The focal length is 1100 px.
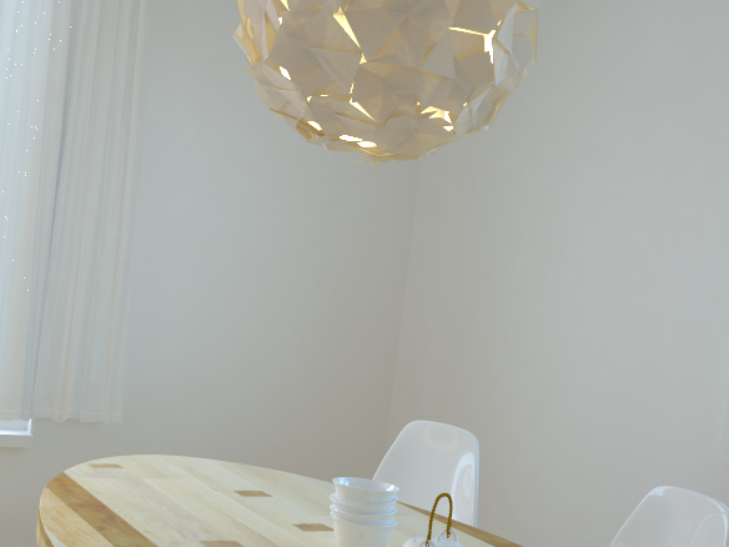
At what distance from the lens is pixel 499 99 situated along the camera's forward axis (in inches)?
89.1

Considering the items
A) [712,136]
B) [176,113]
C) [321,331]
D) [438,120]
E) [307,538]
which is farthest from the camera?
[321,331]

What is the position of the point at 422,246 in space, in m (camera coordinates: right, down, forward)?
(0.26, -0.12, 5.11)

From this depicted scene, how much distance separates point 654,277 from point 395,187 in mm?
1516

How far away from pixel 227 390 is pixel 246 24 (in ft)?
8.86

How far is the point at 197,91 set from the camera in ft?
15.0

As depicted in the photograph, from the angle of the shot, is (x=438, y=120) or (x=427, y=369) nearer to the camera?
(x=438, y=120)

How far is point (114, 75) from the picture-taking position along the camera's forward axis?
4315 mm

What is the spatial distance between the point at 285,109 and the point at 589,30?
7.81 ft

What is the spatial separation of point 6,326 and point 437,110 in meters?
2.48

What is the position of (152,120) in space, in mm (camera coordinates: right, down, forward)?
(-865, -626, 4468)

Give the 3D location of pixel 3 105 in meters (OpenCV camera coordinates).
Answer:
(-1.35, -0.63, 4.05)

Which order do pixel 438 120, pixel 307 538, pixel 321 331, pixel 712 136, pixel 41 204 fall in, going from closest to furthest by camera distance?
1. pixel 438 120
2. pixel 307 538
3. pixel 712 136
4. pixel 41 204
5. pixel 321 331

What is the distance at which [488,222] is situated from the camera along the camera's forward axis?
4.73m

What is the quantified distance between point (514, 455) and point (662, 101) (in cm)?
147

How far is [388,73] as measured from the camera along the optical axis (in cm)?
210

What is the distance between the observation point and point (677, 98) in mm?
3945

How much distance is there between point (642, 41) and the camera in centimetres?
411

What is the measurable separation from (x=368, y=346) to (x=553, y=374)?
106 cm

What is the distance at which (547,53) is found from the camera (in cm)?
453

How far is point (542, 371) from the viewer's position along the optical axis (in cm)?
437

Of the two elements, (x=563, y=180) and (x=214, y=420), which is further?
(x=214, y=420)

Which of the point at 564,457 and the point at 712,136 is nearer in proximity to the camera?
the point at 712,136
